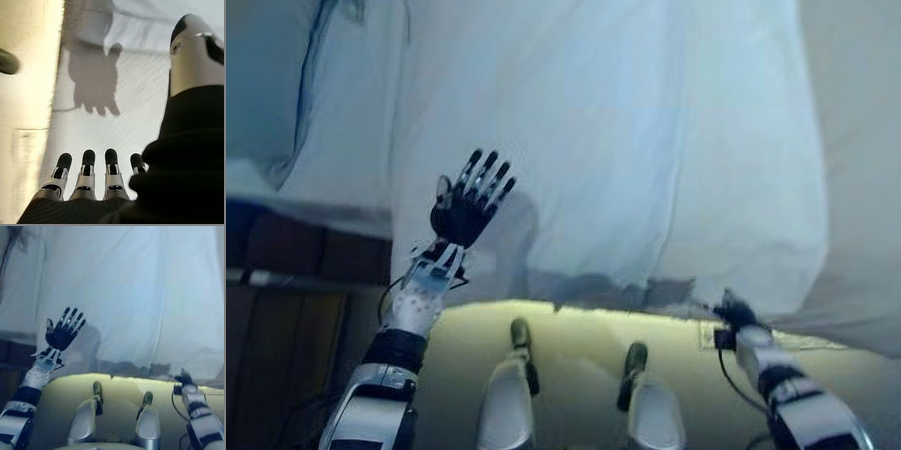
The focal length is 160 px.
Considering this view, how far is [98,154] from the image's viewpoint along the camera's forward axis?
0.26 metres

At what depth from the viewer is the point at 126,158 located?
251 millimetres

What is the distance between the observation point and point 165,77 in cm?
19.1

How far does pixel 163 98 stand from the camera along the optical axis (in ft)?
0.66
